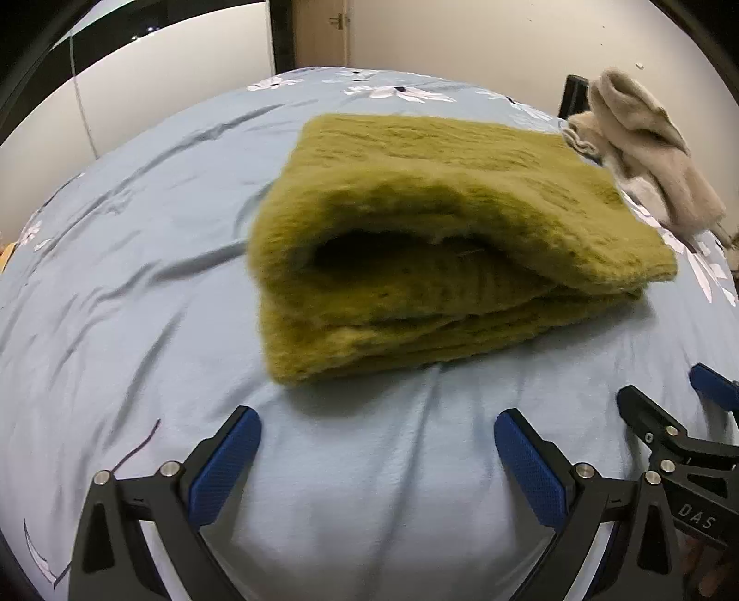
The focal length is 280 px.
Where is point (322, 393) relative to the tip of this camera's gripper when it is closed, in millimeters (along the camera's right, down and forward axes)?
(-22, 0, -5)

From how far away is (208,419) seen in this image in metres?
0.112

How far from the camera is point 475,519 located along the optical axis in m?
0.090

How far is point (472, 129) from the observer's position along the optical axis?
7.73 inches

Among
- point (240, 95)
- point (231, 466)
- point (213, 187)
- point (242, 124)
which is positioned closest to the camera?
point (231, 466)

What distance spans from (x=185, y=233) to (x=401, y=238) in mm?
196

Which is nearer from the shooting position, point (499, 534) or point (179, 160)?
point (499, 534)

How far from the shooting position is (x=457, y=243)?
101 millimetres

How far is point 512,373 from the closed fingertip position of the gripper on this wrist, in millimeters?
73

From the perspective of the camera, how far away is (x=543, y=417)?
0.117 m

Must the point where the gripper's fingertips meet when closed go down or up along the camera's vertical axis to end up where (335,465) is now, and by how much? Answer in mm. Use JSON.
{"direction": "down", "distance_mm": 26}

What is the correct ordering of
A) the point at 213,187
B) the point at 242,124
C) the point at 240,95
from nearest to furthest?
the point at 213,187 → the point at 242,124 → the point at 240,95

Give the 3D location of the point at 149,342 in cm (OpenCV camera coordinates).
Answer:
(-13.3, 1.5, 13.2)

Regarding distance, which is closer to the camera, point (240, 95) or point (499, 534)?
point (499, 534)

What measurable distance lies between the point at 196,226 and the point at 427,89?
589 mm

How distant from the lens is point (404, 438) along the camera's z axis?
11.2 centimetres

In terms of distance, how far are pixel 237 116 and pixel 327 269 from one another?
53.9cm

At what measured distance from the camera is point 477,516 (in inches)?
3.57

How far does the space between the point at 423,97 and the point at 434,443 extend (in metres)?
0.579

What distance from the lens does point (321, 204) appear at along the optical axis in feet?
0.236

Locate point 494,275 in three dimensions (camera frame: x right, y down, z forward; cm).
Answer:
(4.9, -1.7, 10.5)

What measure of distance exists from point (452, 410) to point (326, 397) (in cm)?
5.7

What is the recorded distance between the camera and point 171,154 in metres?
0.327

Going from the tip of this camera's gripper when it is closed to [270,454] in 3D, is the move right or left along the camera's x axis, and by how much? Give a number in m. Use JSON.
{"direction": "left", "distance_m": 0.043}

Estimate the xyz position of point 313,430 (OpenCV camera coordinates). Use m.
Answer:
(-0.025, 0.049, 0.114)

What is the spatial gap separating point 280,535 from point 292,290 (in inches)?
3.88

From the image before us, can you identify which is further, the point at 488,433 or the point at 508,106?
the point at 508,106
